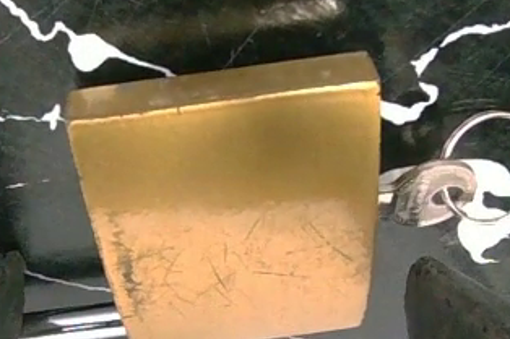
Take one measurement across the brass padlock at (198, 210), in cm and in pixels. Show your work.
Real span ~ 4.9 cm
Edges: (93, 225), (377, 187)
Span in the image = sqrt((377 - 93)**2 + (225 - 187)**2) = 287 px
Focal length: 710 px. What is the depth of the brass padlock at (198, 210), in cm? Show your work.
Distance = focal length * real span / span in the image = 710 * 4.9 / 287 = 12.1 cm
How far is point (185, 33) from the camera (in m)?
0.117
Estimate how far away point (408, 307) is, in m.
0.146
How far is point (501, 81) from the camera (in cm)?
13.1
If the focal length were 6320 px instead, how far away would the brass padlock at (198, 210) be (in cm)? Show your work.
Distance = focal length * real span / span in the image = 6320 * 4.9 / 287 = 107.9 cm
